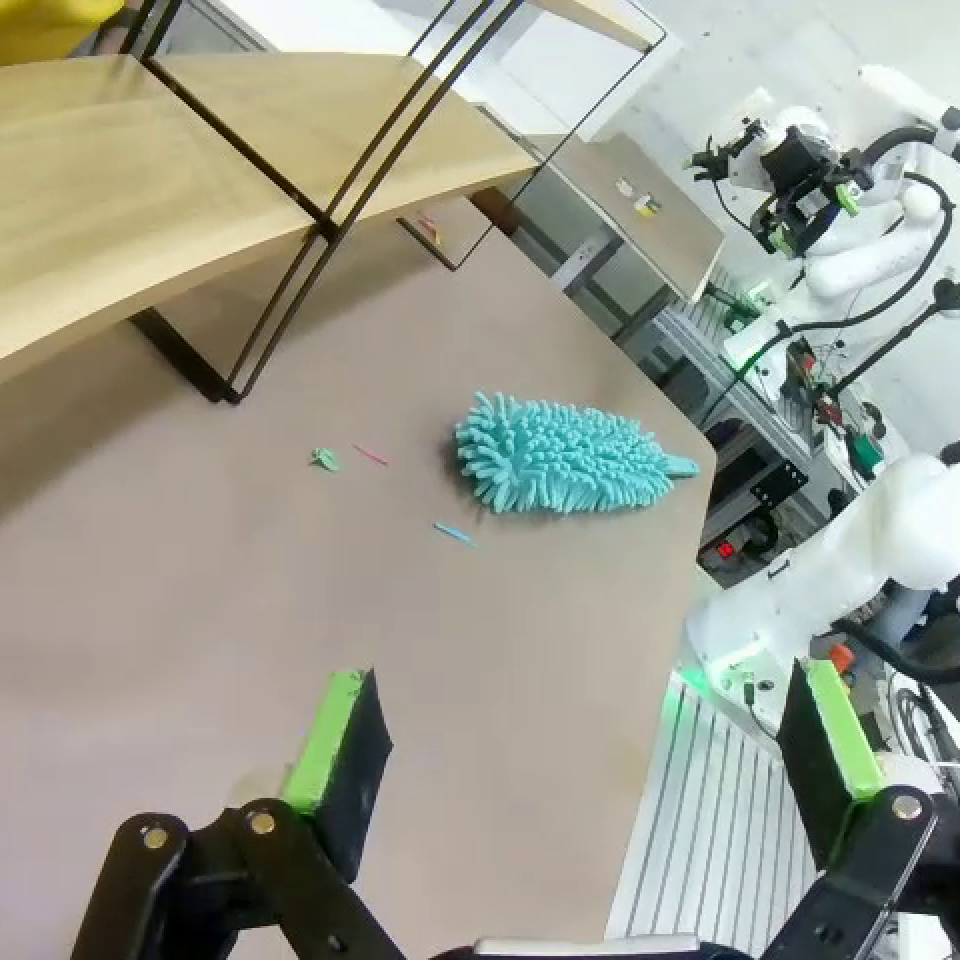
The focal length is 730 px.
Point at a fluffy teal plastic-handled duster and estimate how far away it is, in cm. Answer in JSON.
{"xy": [561, 459], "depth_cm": 64.0}
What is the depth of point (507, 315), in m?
0.832
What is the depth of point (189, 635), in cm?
35.7
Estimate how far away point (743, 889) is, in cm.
72.4
